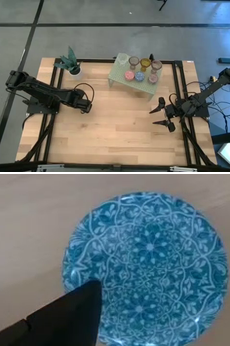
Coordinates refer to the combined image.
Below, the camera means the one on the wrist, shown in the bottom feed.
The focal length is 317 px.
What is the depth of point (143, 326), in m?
0.119
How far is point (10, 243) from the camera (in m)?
0.157
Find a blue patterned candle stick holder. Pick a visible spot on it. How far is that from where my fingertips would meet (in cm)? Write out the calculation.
Where the fingertips would meet: at (177, 295), depth ~ 11.0 cm
Blue patterned candle stick holder: at (145, 272), depth ~ 11.7 cm
Ahead = object depth - fingertip depth = 11.7 - 11.0 = 0.7 cm
Right of the fingertips ~ -1.1 cm
Down from the fingertips ~ -0.7 cm
Straight-line distance = sqrt(ahead**2 + right**2 + down**2) = sqrt(0.7**2 + (-1.1)**2 + (-0.7)**2) = 1.5 cm
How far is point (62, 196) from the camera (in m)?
0.154
